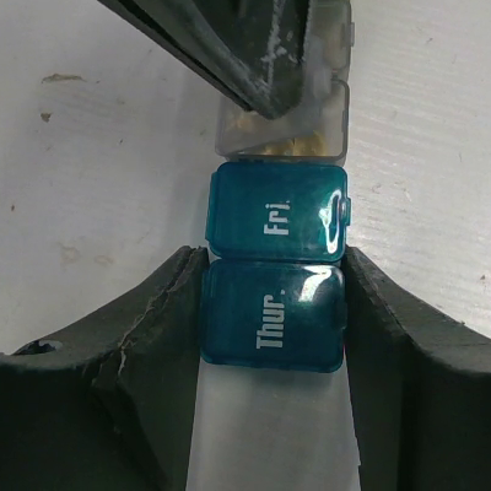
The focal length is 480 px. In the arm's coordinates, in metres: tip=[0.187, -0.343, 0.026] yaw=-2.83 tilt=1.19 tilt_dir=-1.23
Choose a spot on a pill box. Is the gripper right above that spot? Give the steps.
Pill box: pixel (269, 316)
Where the gripper would land: (274, 259)
Offset right in the picture ≈ 0.000 m
Offset up in the picture ≈ -0.018 m
Picture right, in the arm's axes = (cos(yaw), sin(yaw)) = (cos(-2.83), sin(-2.83)) = (-0.952, -0.307)
Picture up, in the arm's axes = (-sin(yaw), cos(yaw)) = (0.307, -0.952)
Move = offset right * picture right + offset up * picture up = 0.000 * (-0.952, -0.307) + (-0.018) * (0.307, -0.952) = (-0.006, 0.017) m
New position = tip + move = (0.187, -0.343) + (-0.006, 0.017) = (0.181, -0.326) m
Length of the move = sqrt((-0.006)^2 + 0.017^2) = 0.018 m
Lined up (within 0.02 m)? 0.018 < 0.02, so yes
